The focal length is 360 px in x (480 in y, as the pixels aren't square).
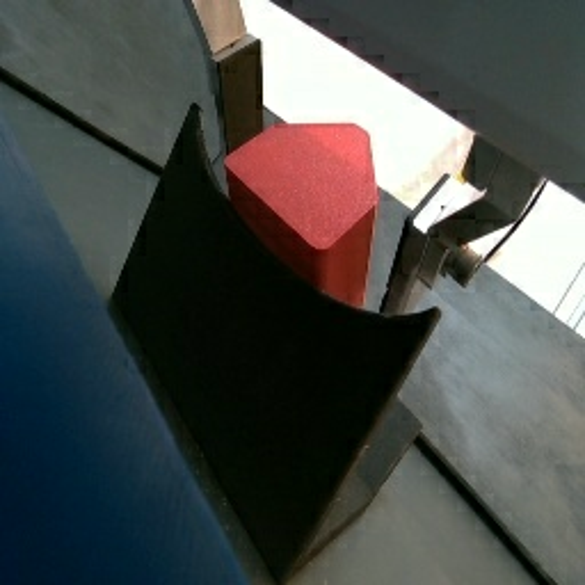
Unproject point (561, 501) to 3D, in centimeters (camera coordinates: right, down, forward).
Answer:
(21.1, 11.9, 27.2)

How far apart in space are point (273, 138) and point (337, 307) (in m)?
0.062

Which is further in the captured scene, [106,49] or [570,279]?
[570,279]

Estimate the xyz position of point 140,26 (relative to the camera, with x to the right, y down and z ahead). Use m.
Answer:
(-0.173, -0.241, 0.423)

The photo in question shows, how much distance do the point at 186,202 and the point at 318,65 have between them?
2.089ft

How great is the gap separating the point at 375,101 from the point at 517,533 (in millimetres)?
531

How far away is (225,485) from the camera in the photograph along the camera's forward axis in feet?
0.394

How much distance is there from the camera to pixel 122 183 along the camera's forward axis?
0.312 meters

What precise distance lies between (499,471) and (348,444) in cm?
24.9

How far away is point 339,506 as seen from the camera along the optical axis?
140 millimetres

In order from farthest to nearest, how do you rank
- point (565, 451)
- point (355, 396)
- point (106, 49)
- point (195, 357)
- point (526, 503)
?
point (106, 49) → point (565, 451) → point (526, 503) → point (195, 357) → point (355, 396)

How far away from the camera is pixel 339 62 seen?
67.2 cm

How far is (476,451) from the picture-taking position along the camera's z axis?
29.1 centimetres

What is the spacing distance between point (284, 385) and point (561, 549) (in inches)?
10.60

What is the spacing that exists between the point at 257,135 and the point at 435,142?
49.0 cm

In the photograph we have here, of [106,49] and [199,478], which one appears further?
[106,49]

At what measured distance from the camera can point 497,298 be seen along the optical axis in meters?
0.382

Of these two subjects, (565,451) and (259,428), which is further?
(565,451)

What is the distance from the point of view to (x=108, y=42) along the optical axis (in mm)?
385

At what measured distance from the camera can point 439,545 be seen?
0.190 m

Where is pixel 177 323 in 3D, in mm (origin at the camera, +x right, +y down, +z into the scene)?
(-43, 8, 141)

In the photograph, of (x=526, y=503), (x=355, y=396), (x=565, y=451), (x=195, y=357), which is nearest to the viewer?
(x=355, y=396)

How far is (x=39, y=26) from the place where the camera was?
0.326 meters
